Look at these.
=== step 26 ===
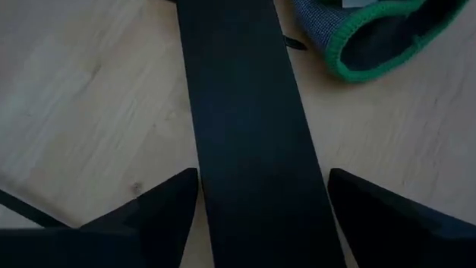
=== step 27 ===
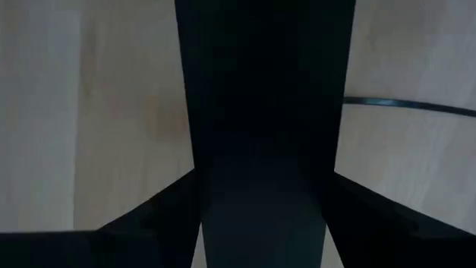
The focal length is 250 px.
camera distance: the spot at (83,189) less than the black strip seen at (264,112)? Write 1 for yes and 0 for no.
0
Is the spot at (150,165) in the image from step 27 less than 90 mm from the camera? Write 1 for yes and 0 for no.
0
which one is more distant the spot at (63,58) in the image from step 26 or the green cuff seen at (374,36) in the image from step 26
The more distant is the spot at (63,58) in the image from step 26.
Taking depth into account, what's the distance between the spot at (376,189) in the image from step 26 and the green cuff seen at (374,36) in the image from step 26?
The distance is about 80 mm.
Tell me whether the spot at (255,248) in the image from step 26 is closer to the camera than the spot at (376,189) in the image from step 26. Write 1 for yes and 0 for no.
0
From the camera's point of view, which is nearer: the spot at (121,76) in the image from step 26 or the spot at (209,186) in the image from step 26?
That would be the spot at (209,186) in the image from step 26.
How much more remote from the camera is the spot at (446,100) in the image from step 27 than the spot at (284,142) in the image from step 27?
The spot at (446,100) in the image from step 27 is farther by 94 mm.
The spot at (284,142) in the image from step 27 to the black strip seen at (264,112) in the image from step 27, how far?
It's about 14 mm.
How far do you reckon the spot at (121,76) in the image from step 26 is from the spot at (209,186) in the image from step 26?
83 mm
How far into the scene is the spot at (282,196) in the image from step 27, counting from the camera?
The depth is 99 mm.
